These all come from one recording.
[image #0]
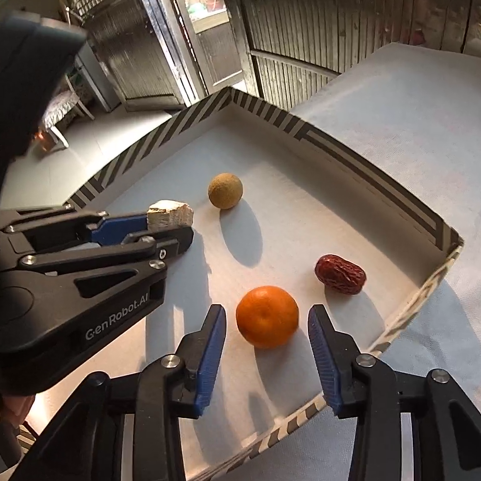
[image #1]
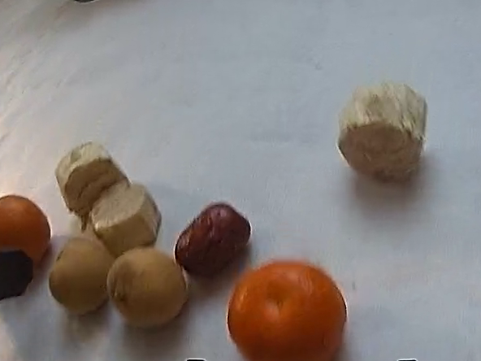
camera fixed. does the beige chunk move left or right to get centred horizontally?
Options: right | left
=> left
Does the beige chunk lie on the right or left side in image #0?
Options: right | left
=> left
